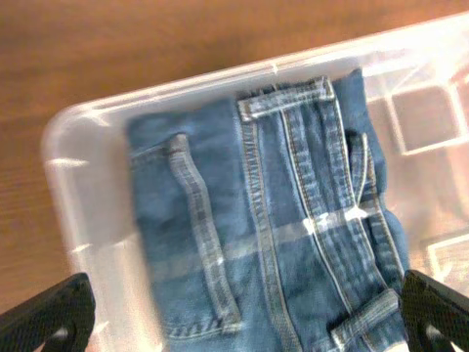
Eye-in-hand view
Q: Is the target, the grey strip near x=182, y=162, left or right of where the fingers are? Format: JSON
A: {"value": "left"}
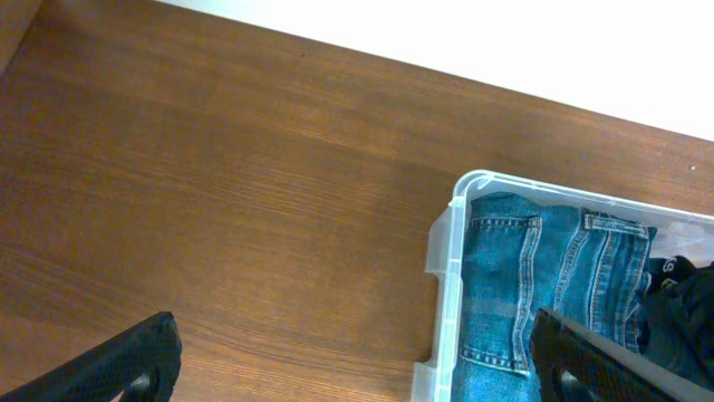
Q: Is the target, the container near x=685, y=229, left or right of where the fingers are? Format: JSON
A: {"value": "right"}
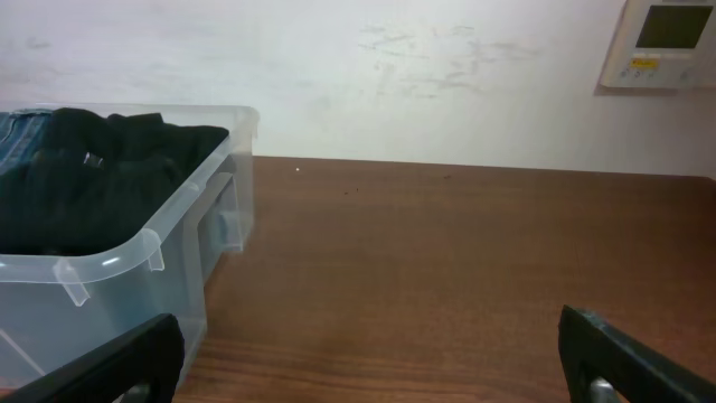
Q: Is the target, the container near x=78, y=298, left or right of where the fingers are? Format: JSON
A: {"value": "left"}
